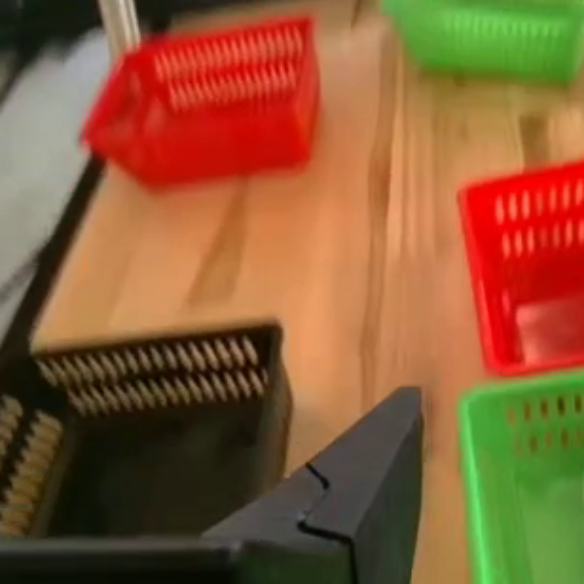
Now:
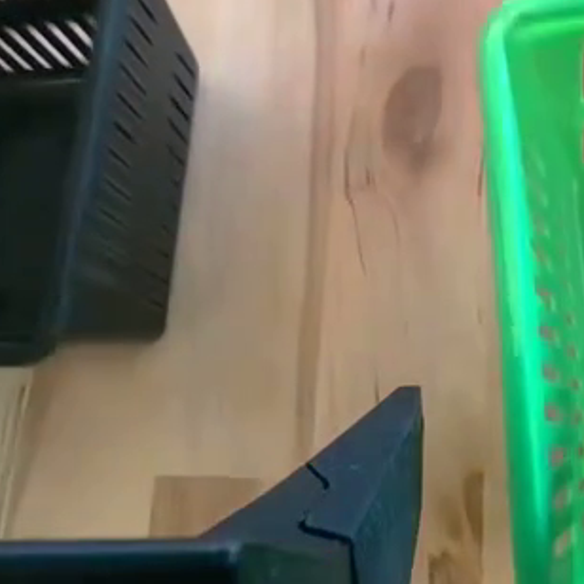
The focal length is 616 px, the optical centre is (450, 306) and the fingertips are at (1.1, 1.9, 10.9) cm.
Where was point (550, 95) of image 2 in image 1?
[497, 424]
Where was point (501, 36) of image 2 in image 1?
[466, 407]
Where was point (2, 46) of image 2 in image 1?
[183, 392]
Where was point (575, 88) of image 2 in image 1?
[512, 419]
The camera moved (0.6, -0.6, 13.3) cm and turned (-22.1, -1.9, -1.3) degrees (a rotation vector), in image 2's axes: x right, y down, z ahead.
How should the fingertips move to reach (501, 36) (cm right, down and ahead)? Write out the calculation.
In image 1: (466, 407)
Lens distortion: small
With the camera's turn undone = (466, 407) rotated by (22.1, 1.9, 1.3) degrees = (487, 167)
Shift in y = 167 − 36 = 131 px
Pixels from centre = 167 − 306 = -139 px
Depth = (focal length × move down − pixels from centre × move ahead) / shift = (616 × (-0.6) − (-139) × 13.3) / 131 = (-369.6 − (-1848.7)) / 131 = 1479.1 / 131 = 11.3 cm
Right of the camera = (x − centre x) × depth / focal length = (501 − 450) × 11.3 / 616 = 0.9 cm
Down from the camera = (y − centre y) × depth / focal length = (36 − 306) × 11.3 / 616 = -5.0 cm
Offset = (right, down, depth) − fingertips = (0.9, -5.0, 11.3) − (1.1, 1.9, 10.9) = (-0.2, -6.9, 0.4) cm
Would closing now pinch that exact spot? no
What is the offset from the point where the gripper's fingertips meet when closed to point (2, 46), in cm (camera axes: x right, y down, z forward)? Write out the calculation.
In image 1: (183, 392)
Lens distortion: small
With the camera's turn undone = (183, 392) rotated by (22.1, 1.9, 1.3) degrees = (202, 145)
Shift in x = 202 − 2 = 200 px
Pixels from centre = 202 − 450 = -248 px
Depth = (focal length × move right − pixels from centre × move ahead) / shift = (616 × 0.6 − (-248) × 13.3) / 200 = (369.6 − (-3298.4)) / 200 = 3668 / 200 = 18.3 cm
Right of the camera ≈ -13.5 cm
Down from the camera ≈ -7.9 cm
Offset = (right, down, depth) − fingertips = (-13.5, -7.9, 18.3) − (1.1, 1.9, 10.9) = (-14.6, -9.8, 7.4) cm
Would closing now pinch that exact spot? no
